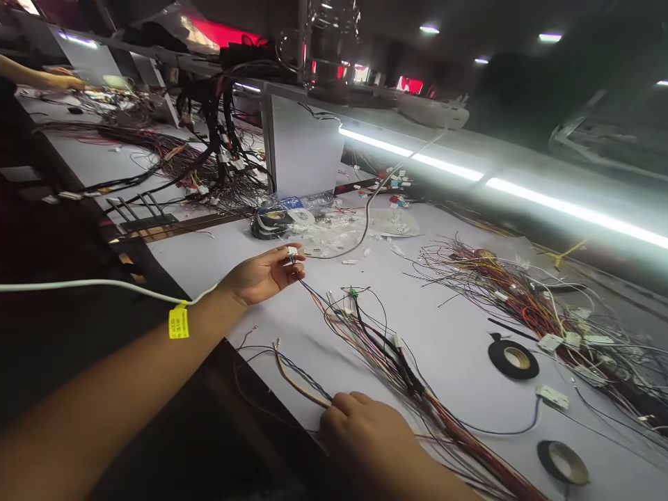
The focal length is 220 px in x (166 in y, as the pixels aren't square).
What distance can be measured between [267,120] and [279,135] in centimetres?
4.1

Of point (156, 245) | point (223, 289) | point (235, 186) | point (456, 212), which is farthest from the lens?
point (456, 212)

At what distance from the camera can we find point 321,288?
0.448 metres

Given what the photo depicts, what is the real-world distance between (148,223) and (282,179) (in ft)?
1.145

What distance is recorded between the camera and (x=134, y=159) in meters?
0.777

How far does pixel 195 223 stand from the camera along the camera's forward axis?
22.76 inches

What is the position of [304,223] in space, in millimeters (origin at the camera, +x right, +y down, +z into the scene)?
(-75, -93, 582)

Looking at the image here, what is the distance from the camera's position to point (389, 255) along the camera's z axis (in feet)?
1.806

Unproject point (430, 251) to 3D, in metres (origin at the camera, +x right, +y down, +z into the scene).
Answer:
(0.267, 0.002, 0.590)

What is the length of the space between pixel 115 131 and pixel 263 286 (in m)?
1.209

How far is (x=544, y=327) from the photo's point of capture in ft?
1.363

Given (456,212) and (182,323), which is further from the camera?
(456,212)

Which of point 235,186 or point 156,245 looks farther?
point 235,186

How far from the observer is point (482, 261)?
1.721 feet

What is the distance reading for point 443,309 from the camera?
443 mm

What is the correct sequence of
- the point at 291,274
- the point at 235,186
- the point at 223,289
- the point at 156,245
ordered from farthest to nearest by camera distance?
the point at 235,186 > the point at 156,245 > the point at 291,274 > the point at 223,289

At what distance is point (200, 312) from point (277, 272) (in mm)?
122

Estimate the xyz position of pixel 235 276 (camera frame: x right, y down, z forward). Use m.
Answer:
(-0.136, 0.049, 0.318)

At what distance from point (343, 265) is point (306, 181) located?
381mm

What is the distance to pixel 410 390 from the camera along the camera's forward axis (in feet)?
1.003

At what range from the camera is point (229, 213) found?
61.7 cm

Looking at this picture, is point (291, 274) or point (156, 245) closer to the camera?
point (291, 274)

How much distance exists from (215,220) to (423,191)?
0.738 m
